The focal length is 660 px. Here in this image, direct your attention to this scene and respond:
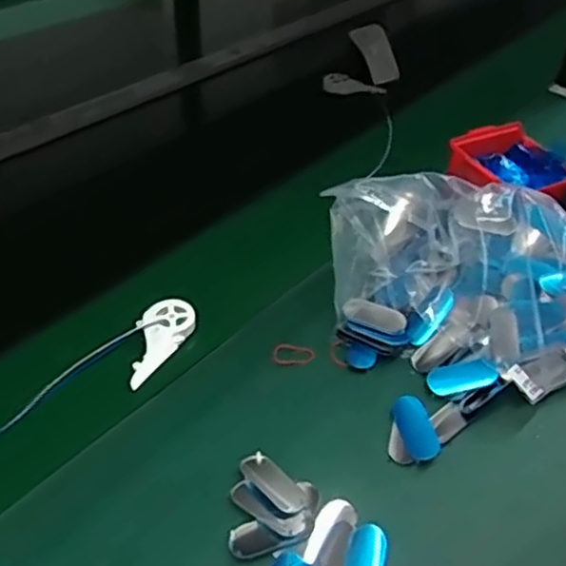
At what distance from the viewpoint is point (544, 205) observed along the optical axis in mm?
574

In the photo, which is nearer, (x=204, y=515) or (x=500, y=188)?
(x=204, y=515)

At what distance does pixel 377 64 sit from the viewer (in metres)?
0.990

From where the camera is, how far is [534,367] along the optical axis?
526 millimetres

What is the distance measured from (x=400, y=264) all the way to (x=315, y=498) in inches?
9.01

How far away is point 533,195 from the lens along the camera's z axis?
1.832ft

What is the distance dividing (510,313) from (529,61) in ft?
1.942

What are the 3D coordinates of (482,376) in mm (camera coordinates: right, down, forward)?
(166, 78, 540)

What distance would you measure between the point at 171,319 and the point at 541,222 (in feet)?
1.101

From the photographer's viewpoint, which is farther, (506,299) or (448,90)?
(448,90)

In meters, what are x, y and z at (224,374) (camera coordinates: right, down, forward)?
(-0.048, 0.076, 0.558)

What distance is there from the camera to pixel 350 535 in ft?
1.481

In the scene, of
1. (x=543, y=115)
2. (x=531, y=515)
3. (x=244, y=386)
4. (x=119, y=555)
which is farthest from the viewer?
(x=543, y=115)

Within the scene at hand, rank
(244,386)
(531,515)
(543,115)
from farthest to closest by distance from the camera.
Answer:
(543,115) > (244,386) > (531,515)

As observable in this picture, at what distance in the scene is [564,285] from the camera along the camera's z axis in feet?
1.818

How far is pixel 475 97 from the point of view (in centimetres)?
108.9

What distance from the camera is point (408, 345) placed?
57.9 cm

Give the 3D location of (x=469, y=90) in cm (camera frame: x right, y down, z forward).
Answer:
(31.5, -32.5, 109.1)

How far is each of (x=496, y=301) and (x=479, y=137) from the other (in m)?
0.257

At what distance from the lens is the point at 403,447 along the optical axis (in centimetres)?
50.2

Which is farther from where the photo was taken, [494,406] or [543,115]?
[543,115]

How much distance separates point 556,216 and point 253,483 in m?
0.343

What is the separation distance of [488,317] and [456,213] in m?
0.094
